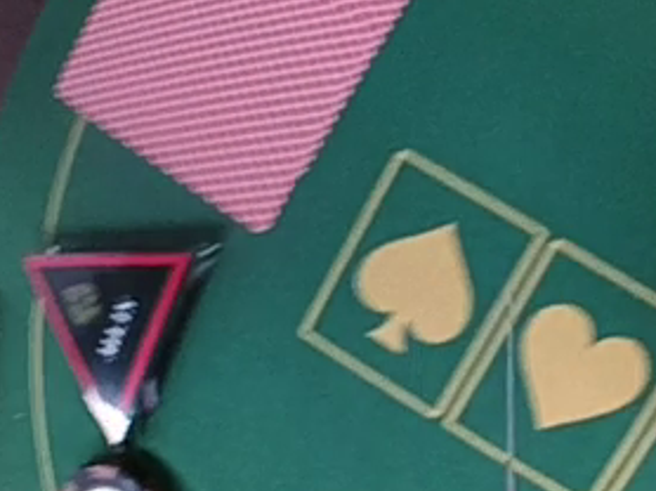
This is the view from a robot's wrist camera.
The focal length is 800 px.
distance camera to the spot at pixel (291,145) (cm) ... 21.4
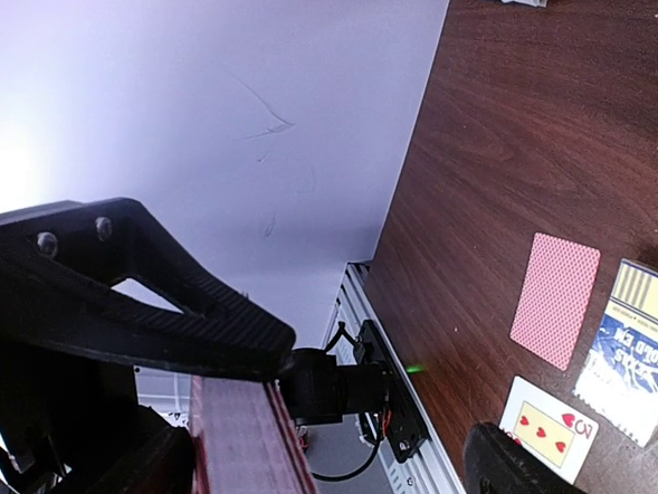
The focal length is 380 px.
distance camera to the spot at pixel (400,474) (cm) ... 39.9
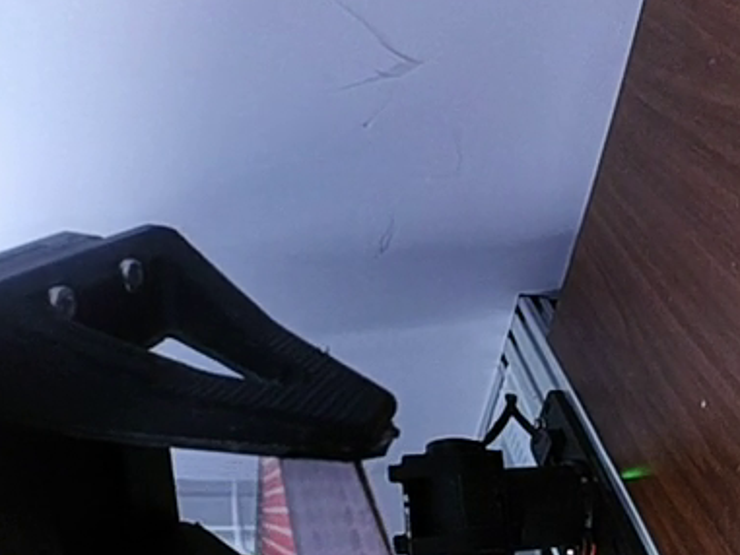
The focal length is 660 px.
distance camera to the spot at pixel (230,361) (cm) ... 13.2
